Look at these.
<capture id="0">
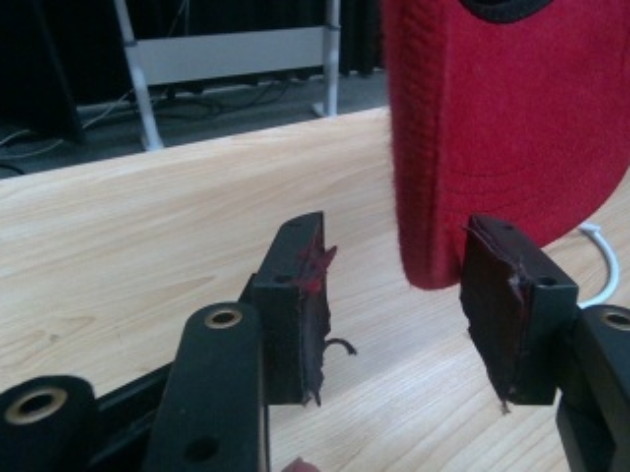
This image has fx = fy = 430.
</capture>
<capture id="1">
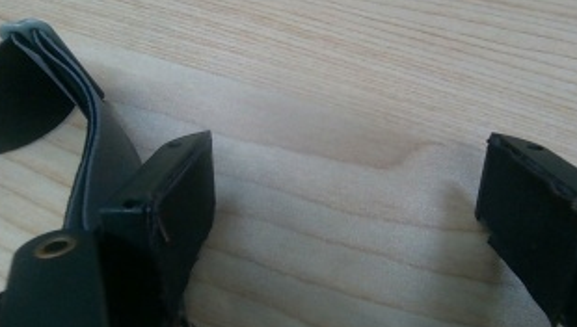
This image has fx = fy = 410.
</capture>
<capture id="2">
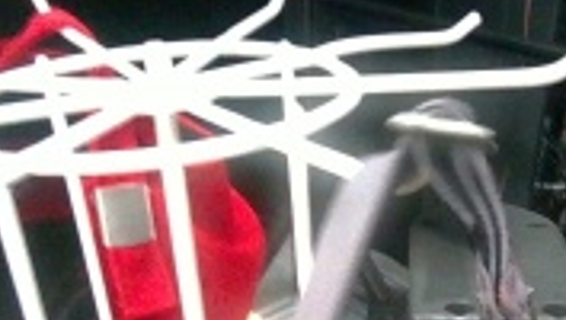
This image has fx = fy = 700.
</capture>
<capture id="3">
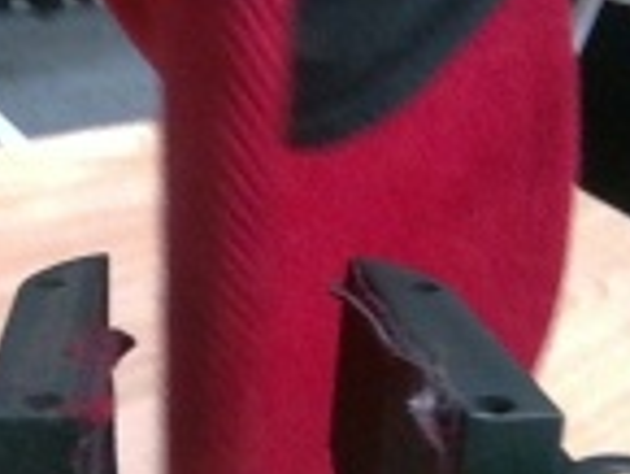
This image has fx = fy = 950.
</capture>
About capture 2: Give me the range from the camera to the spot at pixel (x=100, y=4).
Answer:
137.7 cm
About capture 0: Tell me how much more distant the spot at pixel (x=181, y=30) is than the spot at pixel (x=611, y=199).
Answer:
138.3 cm
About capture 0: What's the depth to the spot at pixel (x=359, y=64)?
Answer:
238.6 cm
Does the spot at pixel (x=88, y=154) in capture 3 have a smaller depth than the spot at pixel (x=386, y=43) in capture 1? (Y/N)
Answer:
N
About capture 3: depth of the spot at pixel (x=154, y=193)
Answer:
52.2 cm
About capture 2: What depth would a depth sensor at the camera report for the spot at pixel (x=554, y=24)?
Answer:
140.1 cm
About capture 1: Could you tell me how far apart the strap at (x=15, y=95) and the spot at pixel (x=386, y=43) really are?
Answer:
10.8 cm
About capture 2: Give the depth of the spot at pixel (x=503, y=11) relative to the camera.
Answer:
148.4 cm
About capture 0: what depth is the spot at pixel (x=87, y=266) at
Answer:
29.8 cm
